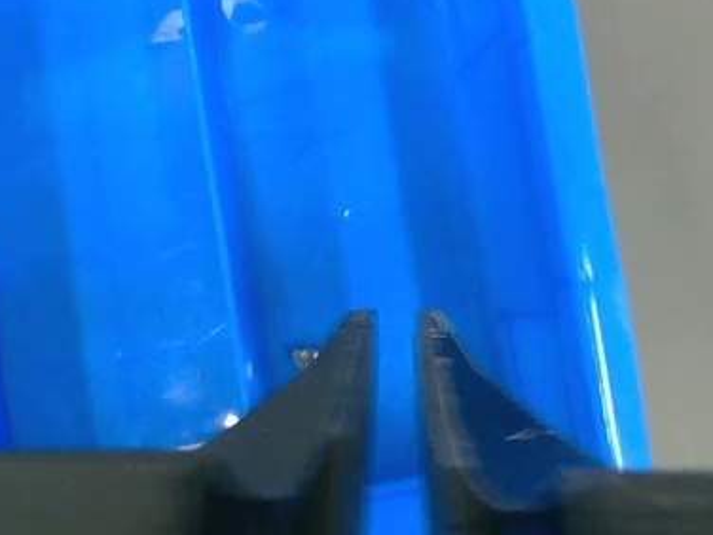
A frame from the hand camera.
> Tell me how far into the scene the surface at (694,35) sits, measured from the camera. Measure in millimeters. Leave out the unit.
255
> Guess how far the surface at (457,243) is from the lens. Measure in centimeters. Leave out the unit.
24.6
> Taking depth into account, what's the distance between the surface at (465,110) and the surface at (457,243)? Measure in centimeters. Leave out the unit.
4.4
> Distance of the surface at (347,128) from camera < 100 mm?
no
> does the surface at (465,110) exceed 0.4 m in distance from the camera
no
